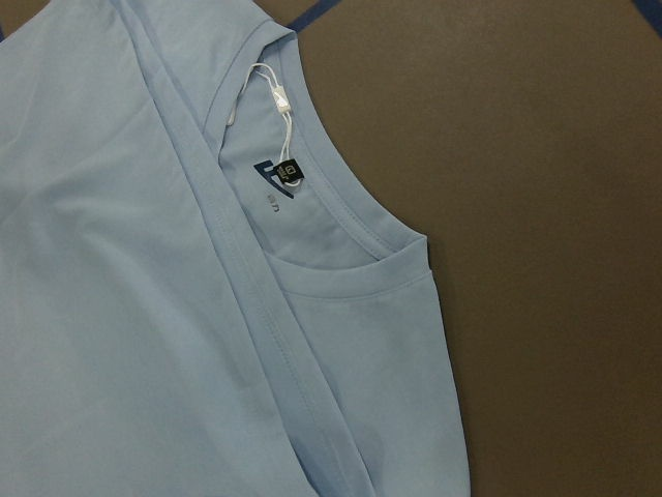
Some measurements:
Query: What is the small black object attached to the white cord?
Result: It appears to be a hang tag.
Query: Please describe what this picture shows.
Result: The picture shows a light blue garment, partly folded over, with a tag on a white cord at its neckline, lying on a brown surface with dark blue stripes near the top.
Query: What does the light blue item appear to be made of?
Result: It appears to be made of a smooth, soft fabric.
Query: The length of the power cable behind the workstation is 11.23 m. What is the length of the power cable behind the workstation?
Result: 11.23 m
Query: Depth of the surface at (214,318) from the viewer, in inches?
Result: 12.1 inches
